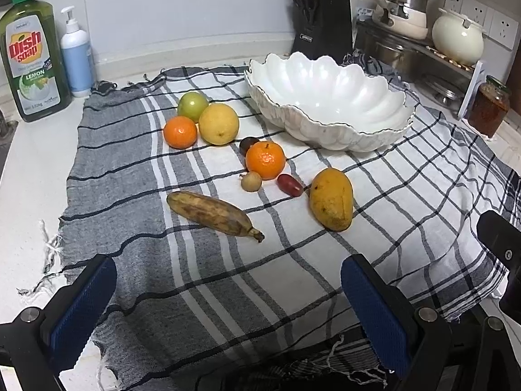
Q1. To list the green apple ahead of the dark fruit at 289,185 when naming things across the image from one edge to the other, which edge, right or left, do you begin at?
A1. Left

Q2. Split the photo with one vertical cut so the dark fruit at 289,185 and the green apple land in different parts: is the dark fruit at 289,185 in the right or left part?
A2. Right

